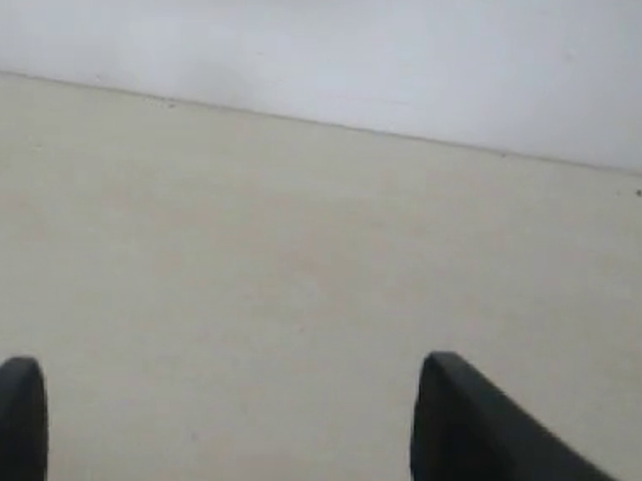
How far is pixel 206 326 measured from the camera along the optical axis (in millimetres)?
290

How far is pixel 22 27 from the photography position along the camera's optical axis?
0.405m

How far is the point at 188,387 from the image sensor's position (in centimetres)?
27.1

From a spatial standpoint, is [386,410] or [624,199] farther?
[624,199]

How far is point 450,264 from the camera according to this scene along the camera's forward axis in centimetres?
30.5

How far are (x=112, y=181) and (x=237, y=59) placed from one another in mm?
79

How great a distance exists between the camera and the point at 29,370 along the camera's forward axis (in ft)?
0.352

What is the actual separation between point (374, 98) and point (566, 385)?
150 mm

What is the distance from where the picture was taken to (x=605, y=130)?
1.091 ft

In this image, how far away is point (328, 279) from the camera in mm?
303

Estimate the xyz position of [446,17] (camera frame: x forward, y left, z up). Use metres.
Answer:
(0.323, -0.048, 0.086)

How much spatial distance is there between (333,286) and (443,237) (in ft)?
0.154

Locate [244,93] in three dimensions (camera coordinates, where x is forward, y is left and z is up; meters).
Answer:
(0.382, 0.035, 0.068)

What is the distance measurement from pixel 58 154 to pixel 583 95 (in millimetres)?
225

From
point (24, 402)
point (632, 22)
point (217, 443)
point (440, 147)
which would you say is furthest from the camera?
point (440, 147)

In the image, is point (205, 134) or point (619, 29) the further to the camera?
point (205, 134)

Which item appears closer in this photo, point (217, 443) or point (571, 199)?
point (217, 443)

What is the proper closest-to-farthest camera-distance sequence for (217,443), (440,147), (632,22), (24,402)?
1. (24,402)
2. (217,443)
3. (632,22)
4. (440,147)

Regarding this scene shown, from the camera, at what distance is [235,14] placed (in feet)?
1.166

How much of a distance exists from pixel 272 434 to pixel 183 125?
6.98 inches

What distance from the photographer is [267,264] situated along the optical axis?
1.021 ft

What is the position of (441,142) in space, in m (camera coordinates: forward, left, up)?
(0.361, -0.051, 0.042)

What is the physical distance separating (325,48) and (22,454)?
0.892 ft
